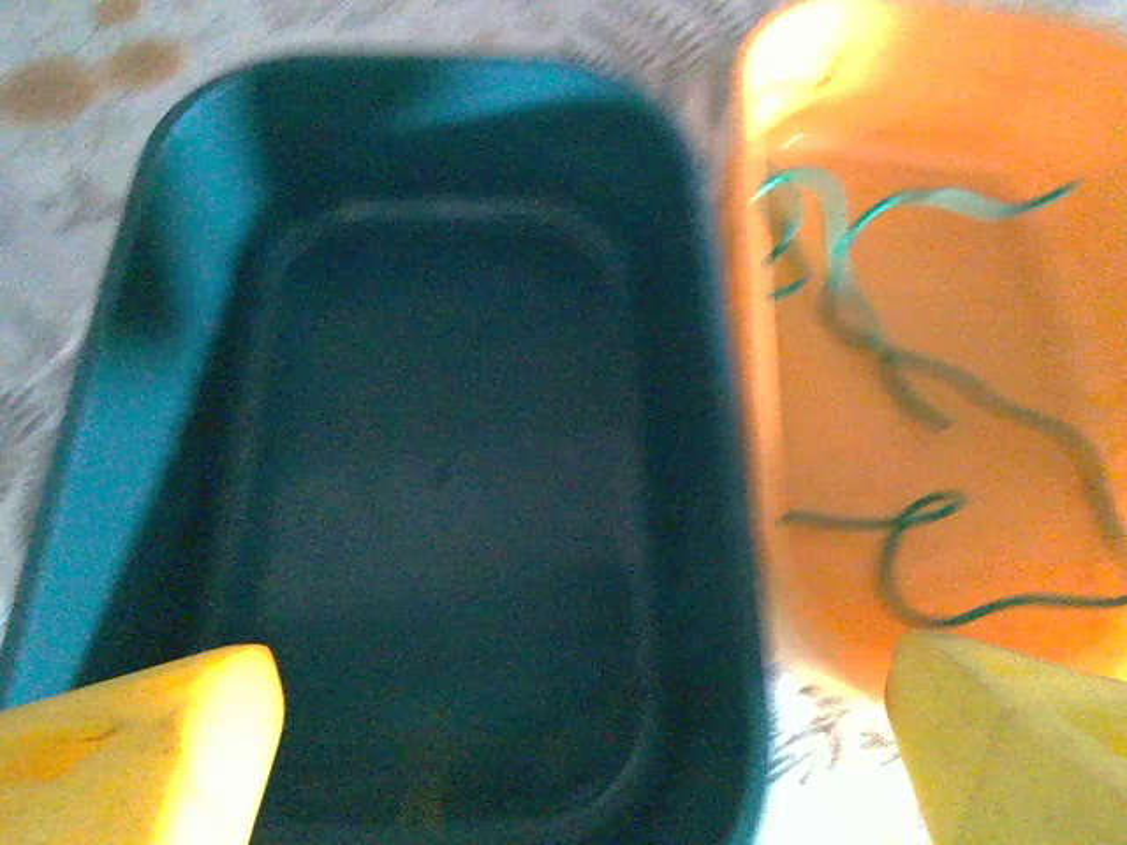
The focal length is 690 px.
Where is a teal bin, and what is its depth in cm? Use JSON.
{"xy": [442, 495], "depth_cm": 22.7}
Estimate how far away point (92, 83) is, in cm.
29.0
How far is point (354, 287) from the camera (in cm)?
25.5
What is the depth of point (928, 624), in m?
0.22
